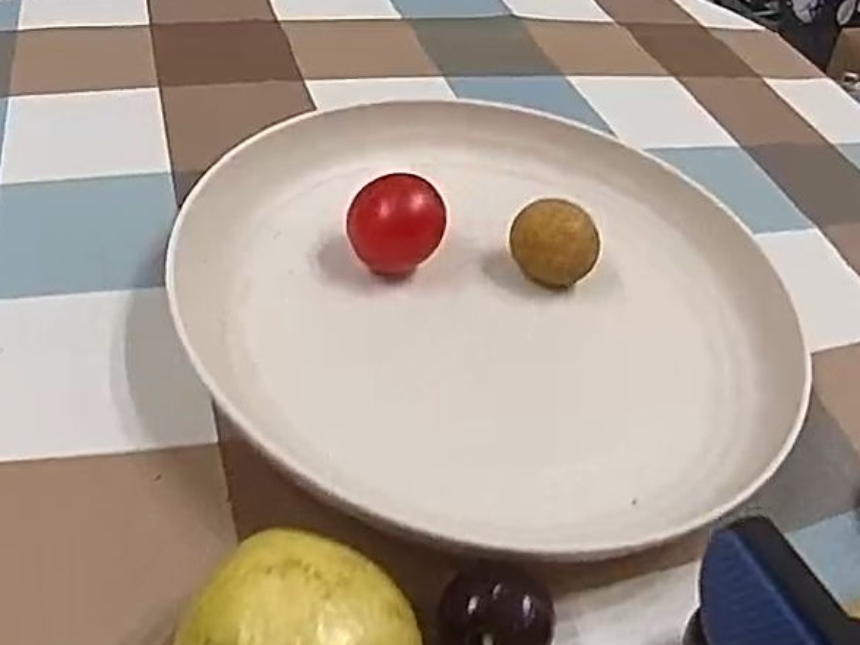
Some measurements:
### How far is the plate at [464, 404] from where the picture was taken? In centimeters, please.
25.4 centimeters

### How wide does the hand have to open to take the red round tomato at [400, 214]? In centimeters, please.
3.3 centimeters

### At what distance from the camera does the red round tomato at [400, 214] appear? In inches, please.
11.0 inches

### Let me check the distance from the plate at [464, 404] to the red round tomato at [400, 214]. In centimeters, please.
6.3 centimeters

